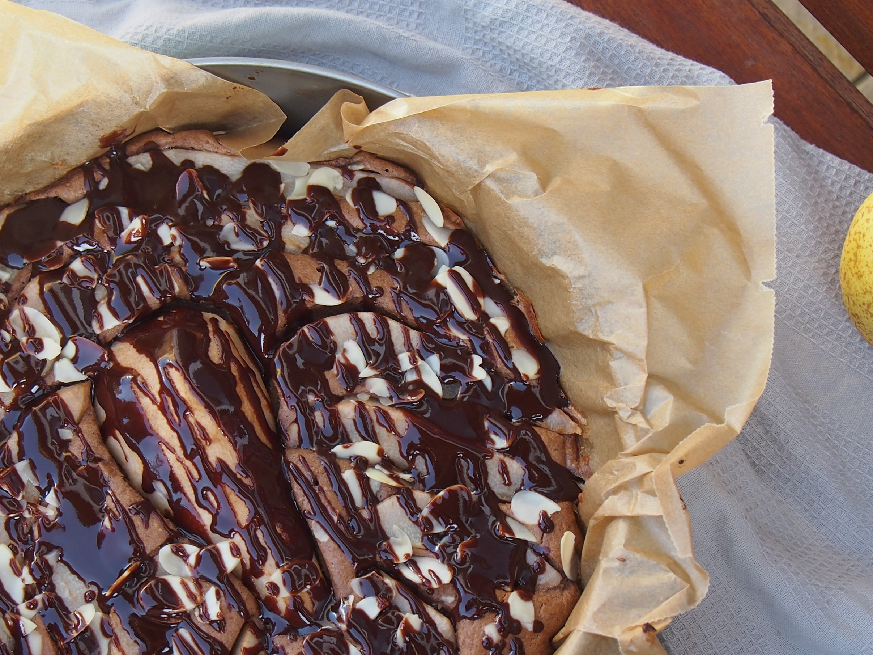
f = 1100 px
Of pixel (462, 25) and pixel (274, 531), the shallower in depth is pixel (274, 531).
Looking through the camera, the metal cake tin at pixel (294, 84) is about 14.1 in away.
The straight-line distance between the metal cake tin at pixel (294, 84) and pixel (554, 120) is 3.5 in.
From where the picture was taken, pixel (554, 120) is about 12.8 in away.
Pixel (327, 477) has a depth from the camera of 12.8 in.
